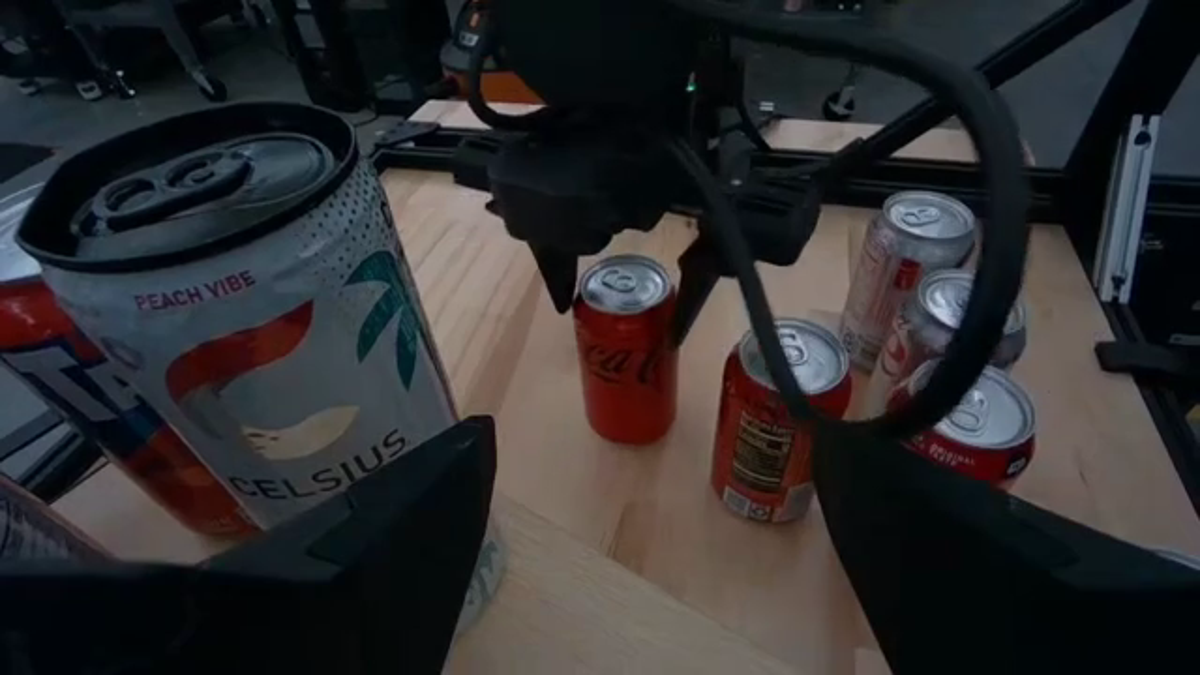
**To get the red can near (627, 291) sliding toward the white can near (210, 237), which side of it do I hit, left or right, camera view?**
Right.

**Which direction, as seen by the camera, would carry the white can near (210, 237) away from the red can near (627, 291) rather than toward it: left or right?**
Left.

**In a depth map from this camera where larger values mean farther, would the red can near (627, 291) have a larger value than the white can near (210, 237)?**
Yes.

